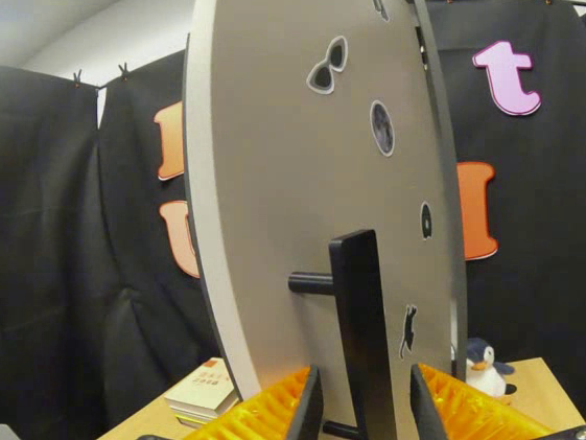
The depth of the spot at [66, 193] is 109.6 centimetres.
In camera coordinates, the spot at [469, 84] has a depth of 87.6 centimetres.
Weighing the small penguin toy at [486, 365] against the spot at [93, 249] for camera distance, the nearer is the small penguin toy at [486, 365].
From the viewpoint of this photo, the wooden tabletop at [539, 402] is 53.8 centimetres away.
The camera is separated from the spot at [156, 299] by 116.5 centimetres.
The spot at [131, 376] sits 109.5 centimetres from the camera.
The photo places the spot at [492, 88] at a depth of 84.8 centimetres.
